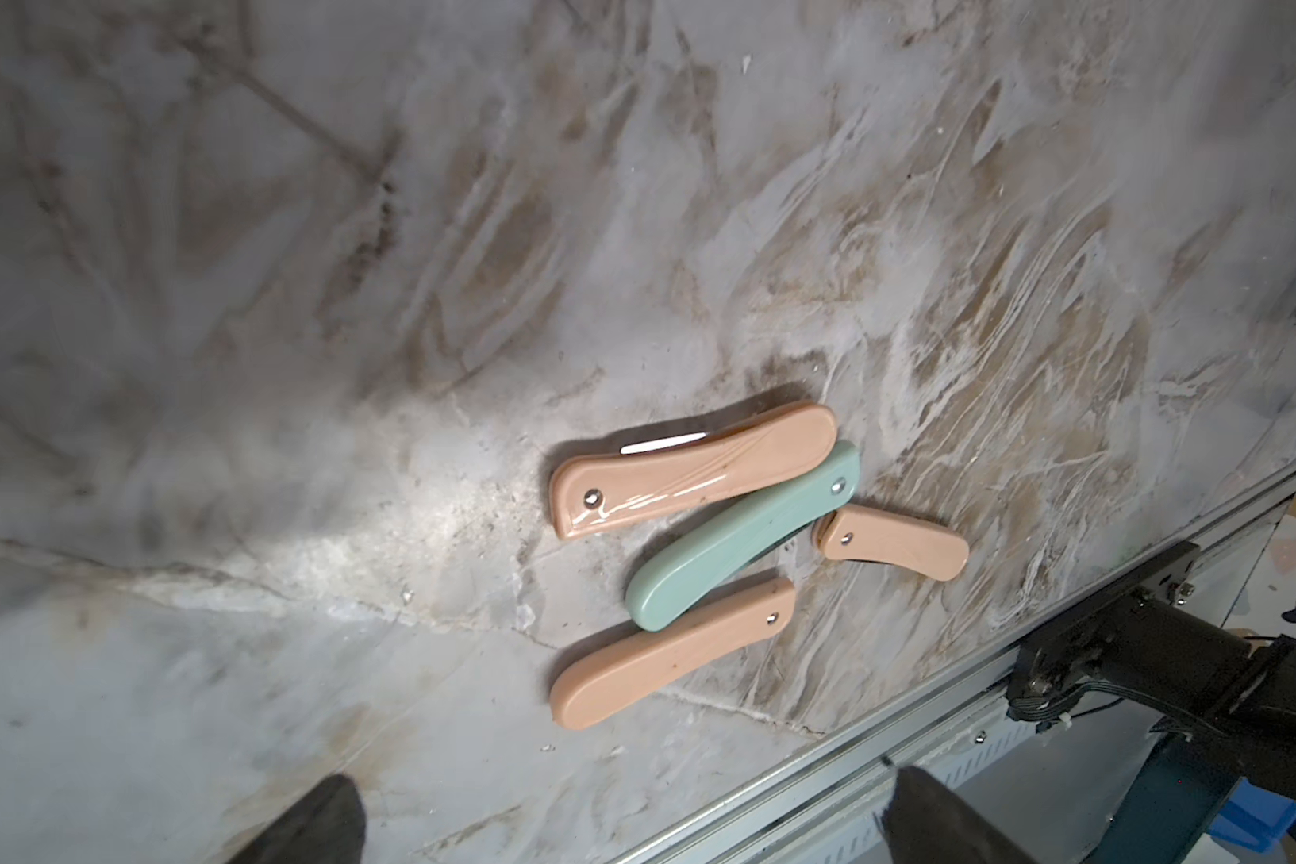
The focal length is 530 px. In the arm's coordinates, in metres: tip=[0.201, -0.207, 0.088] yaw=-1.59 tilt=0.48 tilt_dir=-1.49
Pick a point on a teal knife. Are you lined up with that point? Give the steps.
Teal knife: pixel (716, 550)
Going straight down, the gripper lands at: (504, 578)
Offset right in the picture ≈ 0.068 m
Offset up in the picture ≈ -0.004 m
Picture right, in the arm's axes = (cos(yaw), sin(yaw)) = (cos(-1.59), sin(-1.59)) = (-0.019, -1.000)
Picture up, in the arm's axes = (-sin(yaw), cos(yaw)) = (1.000, -0.019)
Move = offset right × picture right + offset up × picture up = 0.068 × (-0.019, -1.000) + (-0.004) × (1.000, -0.019) = (-0.005, -0.068) m
Goal = tip + move = (0.201, -0.207) + (-0.005, -0.068) = (0.196, -0.275) m
Distance to move = √((-0.005)² + (-0.068)²) = 0.068 m
Lined up (within 0.02 m)? 0.068 ≥ 0.02, so no
